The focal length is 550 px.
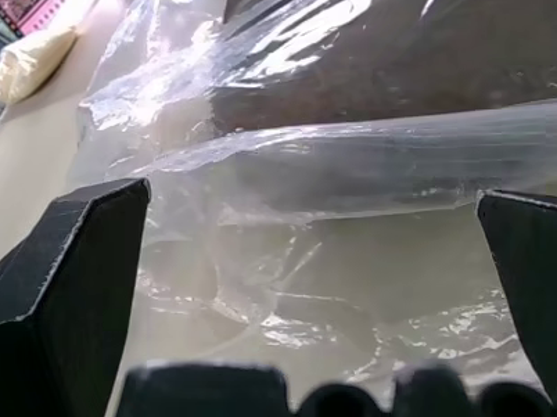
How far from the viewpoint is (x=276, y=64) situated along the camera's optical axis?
0.15m

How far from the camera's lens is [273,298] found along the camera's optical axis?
0.15 metres

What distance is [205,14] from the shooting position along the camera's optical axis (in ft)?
0.67

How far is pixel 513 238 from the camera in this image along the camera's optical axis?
93 millimetres

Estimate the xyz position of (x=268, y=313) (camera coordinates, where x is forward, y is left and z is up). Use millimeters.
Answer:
(146, 3, -28)

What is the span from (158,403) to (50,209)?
0.123ft

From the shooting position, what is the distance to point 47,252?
0.220ft

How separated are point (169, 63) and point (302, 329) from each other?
11.3cm

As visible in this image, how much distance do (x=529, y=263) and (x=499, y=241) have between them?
0.034ft

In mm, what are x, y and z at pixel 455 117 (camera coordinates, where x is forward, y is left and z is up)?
(116, -38, 20)

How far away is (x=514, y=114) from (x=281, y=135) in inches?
2.22

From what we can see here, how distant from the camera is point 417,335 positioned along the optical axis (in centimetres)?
12.0

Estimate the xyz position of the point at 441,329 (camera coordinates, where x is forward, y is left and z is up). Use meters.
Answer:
(0.118, -0.035, -0.026)

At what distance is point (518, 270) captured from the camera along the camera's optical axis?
91 millimetres

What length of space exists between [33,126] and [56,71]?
9.1 centimetres

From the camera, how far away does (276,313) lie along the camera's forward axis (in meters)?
0.14

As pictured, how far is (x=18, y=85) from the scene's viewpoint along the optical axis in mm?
537
